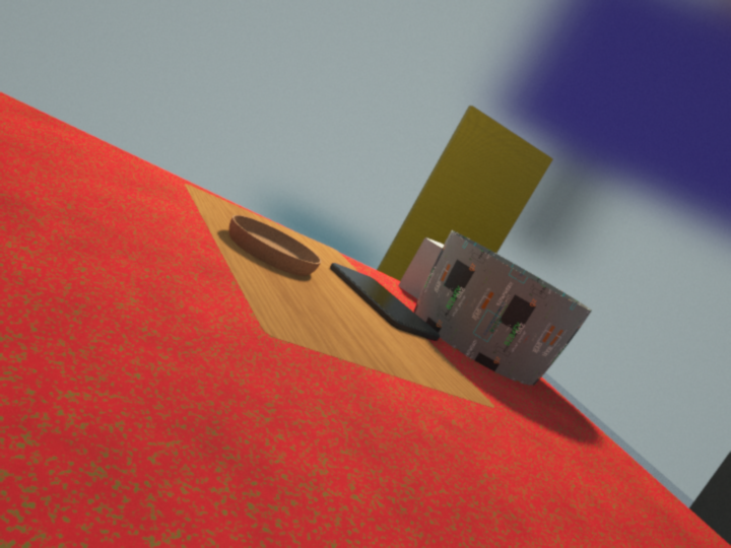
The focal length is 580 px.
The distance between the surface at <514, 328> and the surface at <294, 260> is 259 mm.
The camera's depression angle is 10°.
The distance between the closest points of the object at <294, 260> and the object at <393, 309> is 53 mm.
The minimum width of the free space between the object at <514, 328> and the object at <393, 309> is 14 mm.
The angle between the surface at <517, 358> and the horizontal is 83°.
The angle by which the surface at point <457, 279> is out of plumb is 4°.
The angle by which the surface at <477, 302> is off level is 86°.
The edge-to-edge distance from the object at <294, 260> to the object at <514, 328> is 151 mm.
